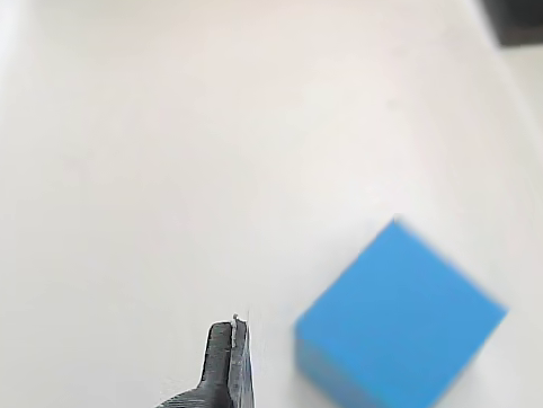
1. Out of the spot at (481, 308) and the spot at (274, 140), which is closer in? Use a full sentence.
Comparing the spot at (481, 308) with the spot at (274, 140), the nearer to the camera is the spot at (481, 308).
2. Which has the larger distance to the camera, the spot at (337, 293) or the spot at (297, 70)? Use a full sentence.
Of the spot at (337, 293) and the spot at (297, 70), the one farther from the camera is the spot at (297, 70).
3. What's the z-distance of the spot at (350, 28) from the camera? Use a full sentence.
The camera is separated from the spot at (350, 28) by 0.357 m.
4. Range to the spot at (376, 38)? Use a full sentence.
From where the picture was taken, the spot at (376, 38) is about 0.355 m away.
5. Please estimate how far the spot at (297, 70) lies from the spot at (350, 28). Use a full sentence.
The spot at (297, 70) and the spot at (350, 28) are 0.036 m apart.
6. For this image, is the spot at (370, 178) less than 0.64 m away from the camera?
Yes
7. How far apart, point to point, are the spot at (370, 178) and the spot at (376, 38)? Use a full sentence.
The direct distance between the spot at (370, 178) and the spot at (376, 38) works out to 0.075 m.
